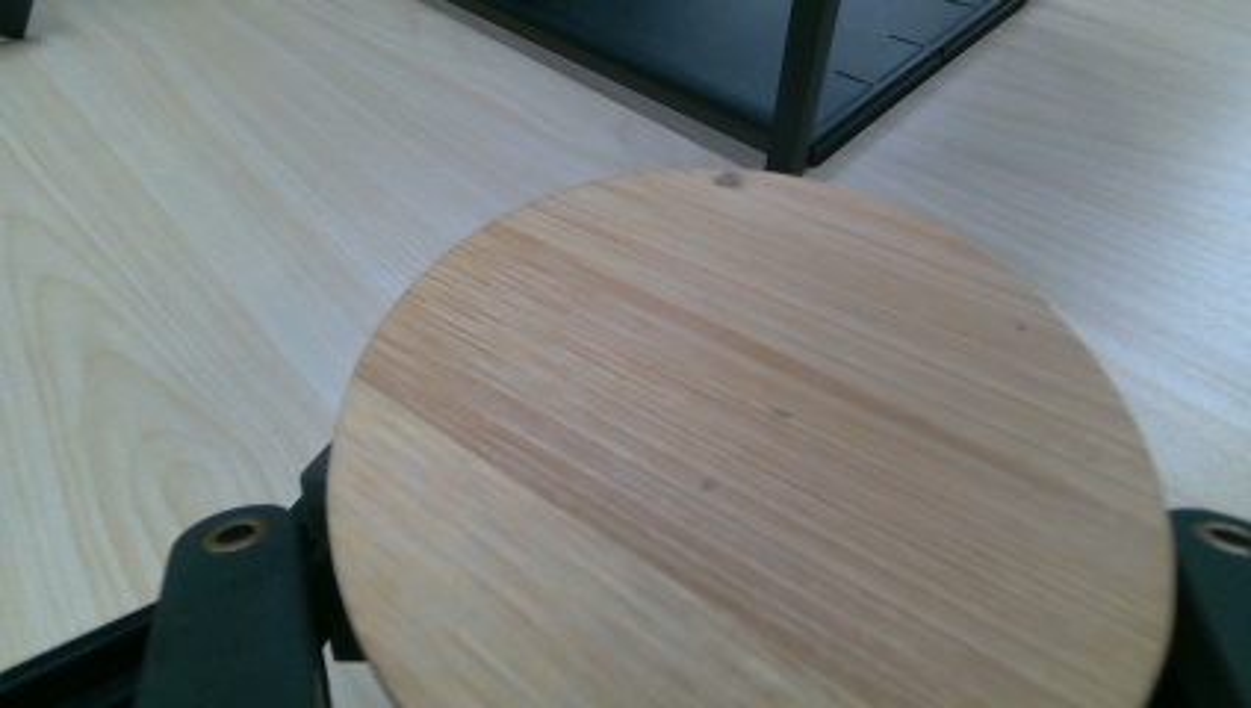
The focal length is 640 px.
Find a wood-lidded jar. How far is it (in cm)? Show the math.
Location: (747, 443)
Edges: (337, 439), (1140, 439)
Span in the image = 1140 - 337 = 803 px
True span: about 7.3 cm
Depth = focal length * true span / span in the image = 640 * 7.3 / 803 = 5.8 cm
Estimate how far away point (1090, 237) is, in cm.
19.7
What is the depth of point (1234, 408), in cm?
15.7
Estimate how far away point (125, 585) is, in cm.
13.4
